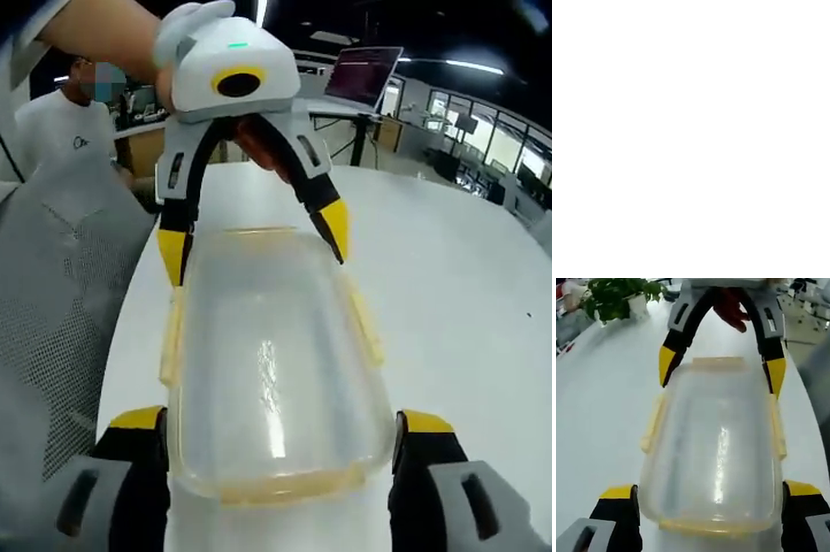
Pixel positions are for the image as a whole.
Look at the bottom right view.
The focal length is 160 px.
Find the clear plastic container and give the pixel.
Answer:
[713,449]

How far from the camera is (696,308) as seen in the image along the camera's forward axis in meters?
0.143

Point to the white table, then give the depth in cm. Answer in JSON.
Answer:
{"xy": [579, 426], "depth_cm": 26.9}

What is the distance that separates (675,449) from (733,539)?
137 mm

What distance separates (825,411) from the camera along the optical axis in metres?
0.199

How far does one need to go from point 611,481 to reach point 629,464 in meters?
0.041

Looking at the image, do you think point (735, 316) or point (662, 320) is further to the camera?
point (662, 320)

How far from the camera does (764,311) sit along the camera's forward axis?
120 millimetres

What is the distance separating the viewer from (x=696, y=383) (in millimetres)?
236

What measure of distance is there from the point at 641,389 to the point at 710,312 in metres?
0.412

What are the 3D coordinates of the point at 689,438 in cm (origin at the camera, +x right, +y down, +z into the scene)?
(-0.4, 3.1, 21.3)

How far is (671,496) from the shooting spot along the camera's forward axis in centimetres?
17.1

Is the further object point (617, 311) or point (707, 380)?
point (617, 311)

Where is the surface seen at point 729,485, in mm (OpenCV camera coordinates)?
(41, 83, 168)

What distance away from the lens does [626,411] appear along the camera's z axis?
0.866ft

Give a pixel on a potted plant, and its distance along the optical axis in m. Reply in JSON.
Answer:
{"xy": [620, 293], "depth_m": 0.423}

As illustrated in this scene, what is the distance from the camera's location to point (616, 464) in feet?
0.680

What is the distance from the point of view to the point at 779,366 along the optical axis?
0.137 m

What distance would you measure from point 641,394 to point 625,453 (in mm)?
116

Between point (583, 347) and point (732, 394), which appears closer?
point (732, 394)
